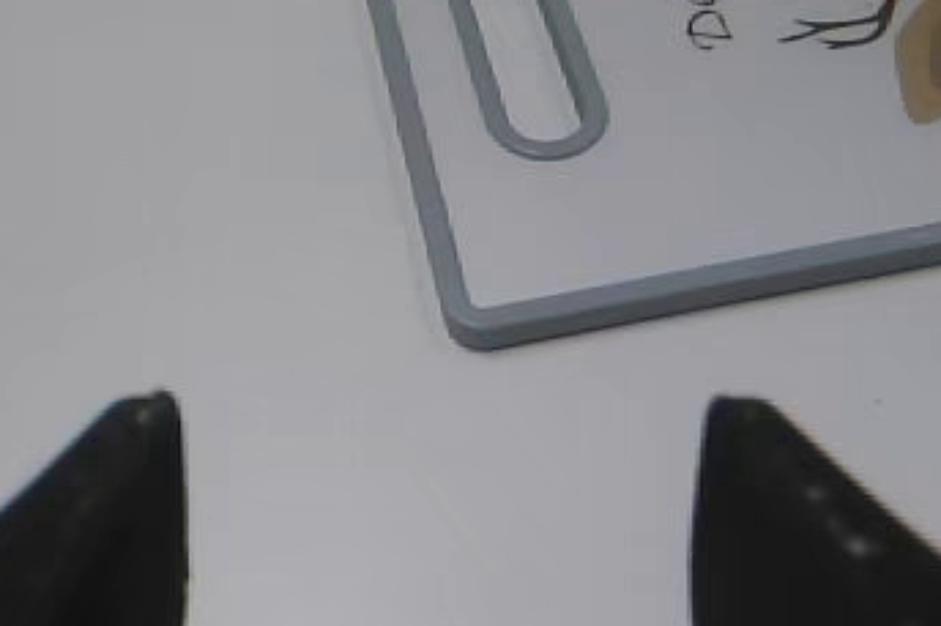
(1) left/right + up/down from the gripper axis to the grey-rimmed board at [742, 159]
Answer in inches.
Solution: The gripper should go 3.9 in right and 3.1 in down.
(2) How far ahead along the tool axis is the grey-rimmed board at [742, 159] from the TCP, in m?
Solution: 0.288 m forward.
